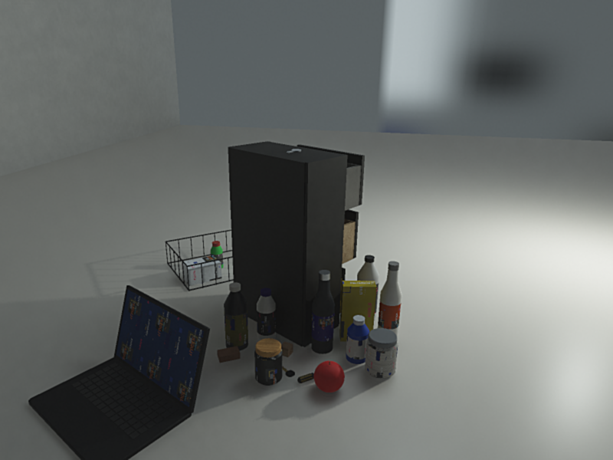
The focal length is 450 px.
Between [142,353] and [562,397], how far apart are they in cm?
102.3

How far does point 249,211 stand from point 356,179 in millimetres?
320

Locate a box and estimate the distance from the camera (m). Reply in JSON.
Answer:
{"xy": [206, 271], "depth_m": 1.613}

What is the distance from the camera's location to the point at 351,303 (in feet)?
4.090

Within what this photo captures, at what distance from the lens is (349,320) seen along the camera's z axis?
126.5cm

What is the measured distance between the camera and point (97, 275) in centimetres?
166.1

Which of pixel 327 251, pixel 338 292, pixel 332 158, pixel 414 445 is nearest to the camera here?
pixel 414 445

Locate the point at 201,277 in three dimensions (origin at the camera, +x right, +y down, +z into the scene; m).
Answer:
(-0.362, 0.163, 1.568)

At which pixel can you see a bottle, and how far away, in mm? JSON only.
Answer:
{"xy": [390, 300], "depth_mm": 1250}

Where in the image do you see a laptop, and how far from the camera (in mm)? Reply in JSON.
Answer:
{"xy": [131, 384], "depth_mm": 1082}

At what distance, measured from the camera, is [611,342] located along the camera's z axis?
4.300 ft

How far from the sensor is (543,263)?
183.9cm

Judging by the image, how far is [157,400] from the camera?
103.2 centimetres

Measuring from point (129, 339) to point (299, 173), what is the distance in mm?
600

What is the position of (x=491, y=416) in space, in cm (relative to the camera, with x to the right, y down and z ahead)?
(41.8, 42.1, 102.1)

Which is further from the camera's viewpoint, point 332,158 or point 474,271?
point 474,271

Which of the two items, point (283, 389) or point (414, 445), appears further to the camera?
point (283, 389)

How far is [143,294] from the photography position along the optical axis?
44.16 inches

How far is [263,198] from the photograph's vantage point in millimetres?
1219

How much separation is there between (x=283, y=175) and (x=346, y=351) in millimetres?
494
